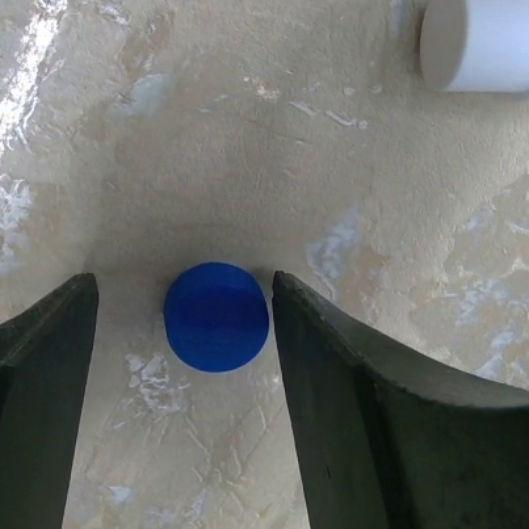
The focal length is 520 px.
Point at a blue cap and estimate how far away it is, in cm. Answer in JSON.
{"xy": [217, 306], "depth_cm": 14.1}
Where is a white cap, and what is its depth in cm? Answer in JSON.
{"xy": [516, 36], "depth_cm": 10.9}
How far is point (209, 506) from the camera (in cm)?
18.0
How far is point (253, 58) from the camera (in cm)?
13.4
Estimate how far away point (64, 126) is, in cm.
13.7
